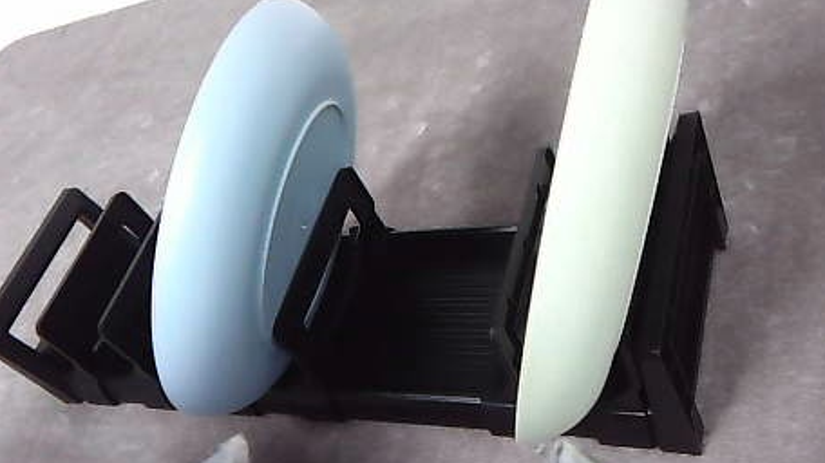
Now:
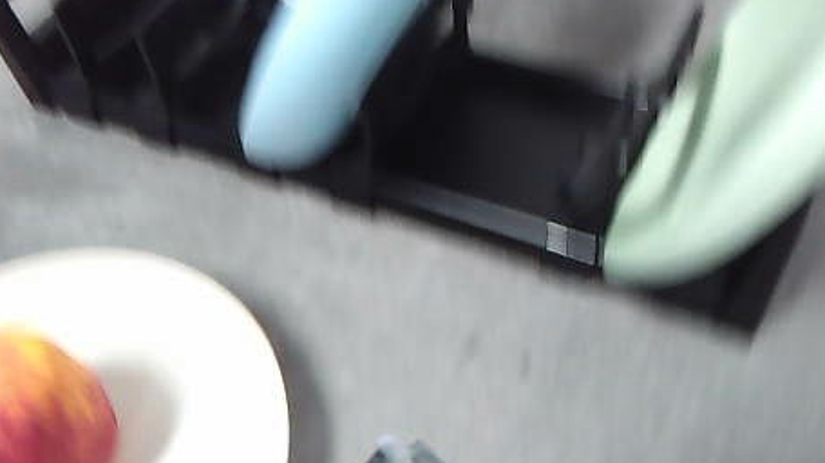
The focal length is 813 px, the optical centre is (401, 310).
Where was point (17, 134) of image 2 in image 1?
[54, 431]
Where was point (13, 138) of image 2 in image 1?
[52, 435]
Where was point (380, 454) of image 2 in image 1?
on the gripper
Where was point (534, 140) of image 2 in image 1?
[466, 299]
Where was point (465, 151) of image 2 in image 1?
[408, 330]
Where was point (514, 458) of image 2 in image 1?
out of view
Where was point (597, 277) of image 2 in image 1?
hidden
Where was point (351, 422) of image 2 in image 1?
out of view
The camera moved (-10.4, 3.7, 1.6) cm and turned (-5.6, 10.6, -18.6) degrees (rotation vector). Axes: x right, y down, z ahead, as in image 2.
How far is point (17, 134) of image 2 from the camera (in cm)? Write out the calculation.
Match in image 1: (54, 431)
Lens distortion: small
Corrected for the turn = (54, 431) rotated by (5.6, -10.6, 18.6) degrees = (-148, 206)
Shift in x = -148 - 17 = -165 px
Pixels from centre = -148 - 401 = -549 px
Depth = (focal length · move right - pixels from centre · move ahead) / shift = (813 · (-10.4) - (-549) · 1.6) / (-165) = (-8455.2 - (-878.4)) / (-165) = -7576.8 / (-165) = 45.9 cm
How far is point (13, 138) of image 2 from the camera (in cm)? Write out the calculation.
Match in image 1: (52, 435)
Lens distortion: small
Corrected for the turn = (52, 435) rotated by (5.6, -10.6, 18.6) degrees = (-151, 209)
Shift in x = -151 - 13 = -164 px
Pixels from centre = -151 - 401 = -552 px
Depth = (focal length · move right - pixels from centre · move ahead) / shift = (813 · (-10.4) - (-552) · 1.6) / (-164) = (-8455.2 - (-883.2)) / (-164) = -7572 / (-164) = 46.2 cm
